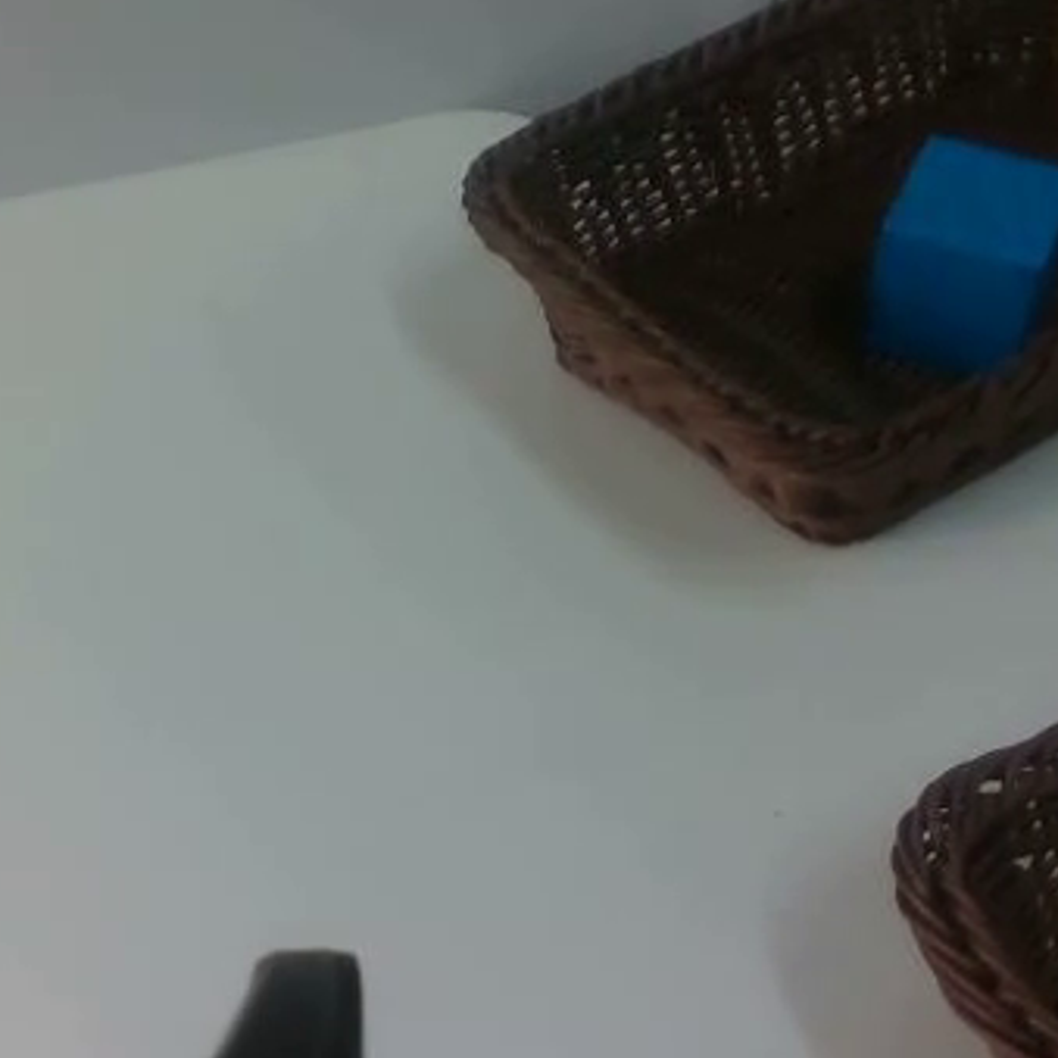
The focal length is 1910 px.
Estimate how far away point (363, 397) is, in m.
0.665
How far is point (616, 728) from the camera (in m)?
0.556
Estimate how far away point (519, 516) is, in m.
0.618
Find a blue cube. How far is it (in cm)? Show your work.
Position in the image: (972, 251)
Opposite edges: (927, 370), (1001, 148)
Apparent size = √((1001 - 927)² + (370 - 148)²) = 234 px
Physical size ≈ 7.2 cm
Depth = focal length · physical size / apparent size = 1910 · 7.2 / 234 = 58.8 cm
